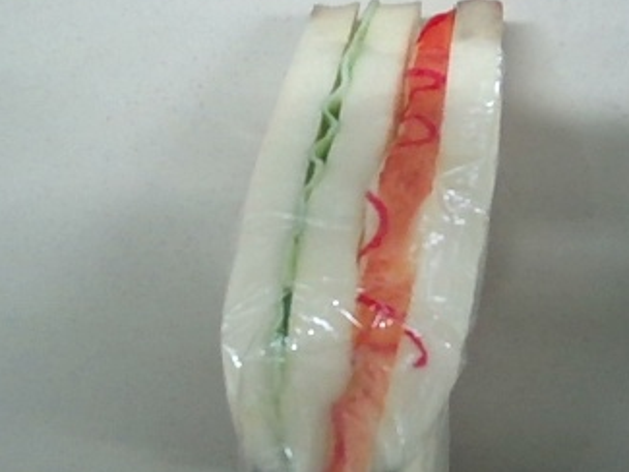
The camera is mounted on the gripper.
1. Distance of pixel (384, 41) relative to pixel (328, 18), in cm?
About 1.8 centimetres apart.
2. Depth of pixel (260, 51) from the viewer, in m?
The depth is 0.211 metres.
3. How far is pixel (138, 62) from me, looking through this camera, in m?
Around 0.219 metres.
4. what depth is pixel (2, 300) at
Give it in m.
I'd estimate 0.254 metres.
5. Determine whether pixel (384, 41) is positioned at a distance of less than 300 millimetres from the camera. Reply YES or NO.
YES
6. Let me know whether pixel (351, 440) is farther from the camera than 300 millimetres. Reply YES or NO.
NO
